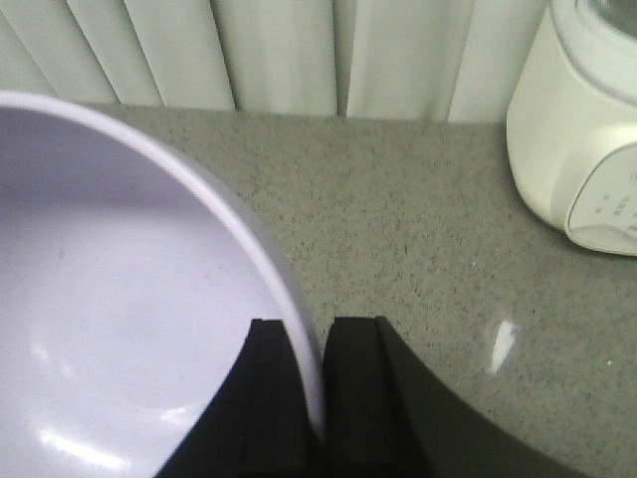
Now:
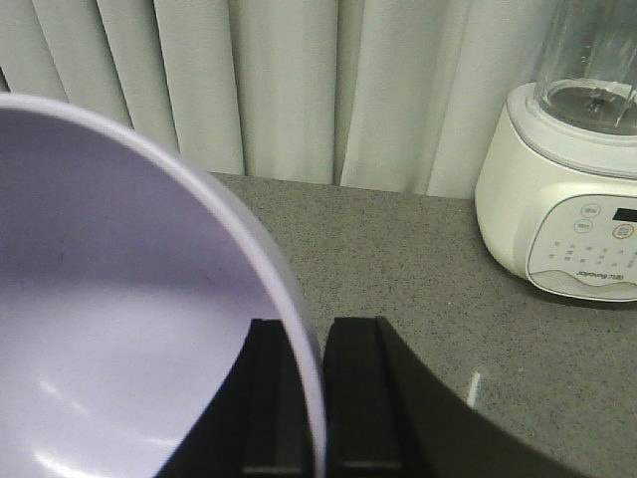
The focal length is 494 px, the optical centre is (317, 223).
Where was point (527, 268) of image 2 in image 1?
[567, 223]
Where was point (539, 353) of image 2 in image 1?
[578, 321]
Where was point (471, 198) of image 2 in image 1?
[501, 123]
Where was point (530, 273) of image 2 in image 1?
[571, 229]
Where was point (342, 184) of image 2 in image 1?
[349, 114]
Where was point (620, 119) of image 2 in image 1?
out of view
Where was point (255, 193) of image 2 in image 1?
[248, 134]
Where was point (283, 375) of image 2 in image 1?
on the gripper
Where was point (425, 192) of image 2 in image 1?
[446, 118]
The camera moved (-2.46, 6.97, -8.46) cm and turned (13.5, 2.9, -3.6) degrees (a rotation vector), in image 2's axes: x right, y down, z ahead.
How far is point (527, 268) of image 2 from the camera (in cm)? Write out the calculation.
Match in image 1: (567, 223)
Lens distortion: small
Corrected for the turn = (567, 223) rotated by (-13.5, -2.9, 3.6) degrees = (539, 355)
Parallax in y = 355 - 268 = 87 px
Pixels from centre = 355 - 223 = 132 px
Depth = (focal length * move down - pixels from centre * move ahead) / parallax = (494 * 6.97 - 132 * (-8.46)) / 87 = (3443.18 - (-1116.72)) / 87 = 4559.9 / 87 = 52.4 cm
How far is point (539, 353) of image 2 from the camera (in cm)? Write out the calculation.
Match in image 1: (578, 321)
Lens distortion: small
Corrected for the turn = (578, 321) rotated by (-13.5, -2.9, 3.6) degrees = (556, 463)
Parallax in y = 463 - 353 = 110 px
Pixels from centre = 463 - 223 = 240 px
Depth = (focal length * move down - pixels from centre * move ahead) / parallax = (494 * 6.97 - 240 * (-8.46)) / 110 = (3443.18 - (-2030.4)) / 110 = 5473.58 / 110 = 49.8 cm
